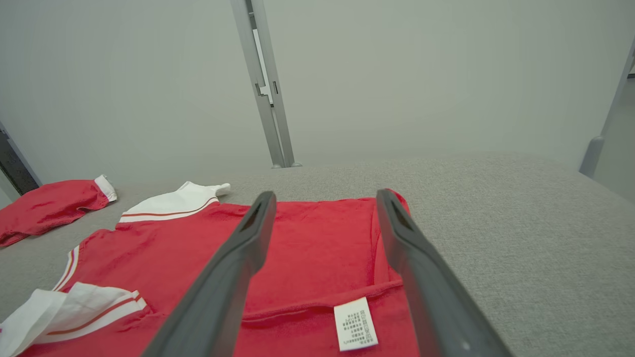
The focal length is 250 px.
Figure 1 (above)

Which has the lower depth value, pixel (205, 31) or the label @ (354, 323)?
Going with the label @ (354, 323).

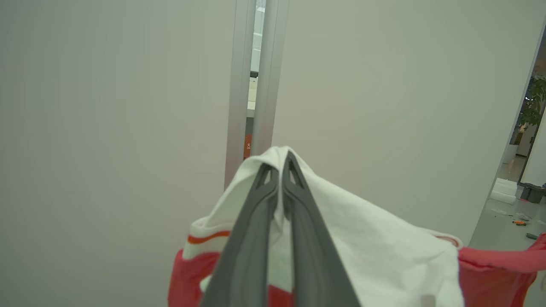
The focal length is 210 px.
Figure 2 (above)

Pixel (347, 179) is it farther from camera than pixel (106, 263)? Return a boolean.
true

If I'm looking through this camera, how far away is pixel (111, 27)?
Looks like 27.9 cm.

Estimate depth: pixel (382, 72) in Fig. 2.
Roughly 45.5 cm.

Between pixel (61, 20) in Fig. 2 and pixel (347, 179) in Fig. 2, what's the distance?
Best guess: 56.4 cm.

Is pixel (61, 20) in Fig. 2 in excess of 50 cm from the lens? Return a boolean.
false

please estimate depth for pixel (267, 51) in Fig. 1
Around 69.6 cm.

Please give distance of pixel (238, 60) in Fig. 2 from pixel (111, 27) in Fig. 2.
They're about 18.3 cm apart.

